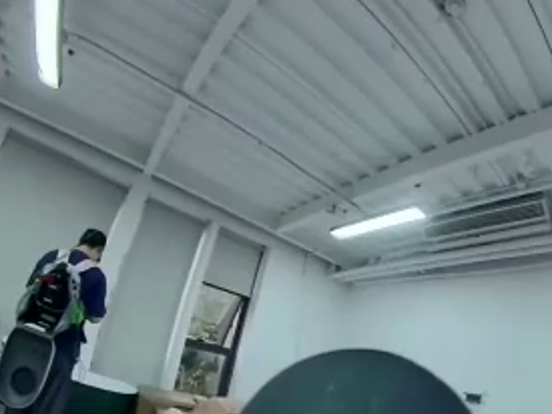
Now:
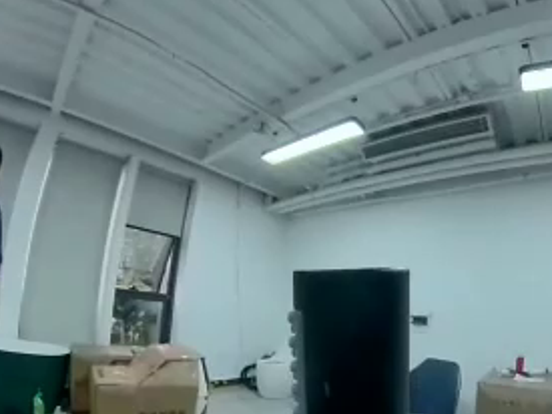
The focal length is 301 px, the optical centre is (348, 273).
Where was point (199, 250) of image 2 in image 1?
[265, 310]
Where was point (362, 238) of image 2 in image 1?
[419, 311]
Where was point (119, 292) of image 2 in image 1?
[188, 342]
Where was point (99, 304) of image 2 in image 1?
[168, 351]
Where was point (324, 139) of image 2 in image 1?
[389, 221]
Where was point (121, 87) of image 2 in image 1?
[208, 161]
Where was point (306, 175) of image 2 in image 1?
[369, 248]
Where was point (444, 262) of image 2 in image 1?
[498, 339]
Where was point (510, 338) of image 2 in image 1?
out of view
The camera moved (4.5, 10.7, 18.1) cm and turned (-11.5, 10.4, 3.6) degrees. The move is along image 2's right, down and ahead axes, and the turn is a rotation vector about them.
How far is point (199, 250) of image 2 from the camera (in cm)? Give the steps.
Match in image 1: (265, 310)
Lens distortion: too large to triangulate
Depth ≈ 344.5 cm
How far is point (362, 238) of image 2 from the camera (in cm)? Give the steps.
Match in image 1: (419, 311)
Lens distortion: small
Without the rotation = (419, 311) rotated by (11.5, -10.4, -3.6) degrees = (363, 247)
Shift in y = 247 - 238 = 9 px, too small to triangulate
Depth ≈ 370.4 cm
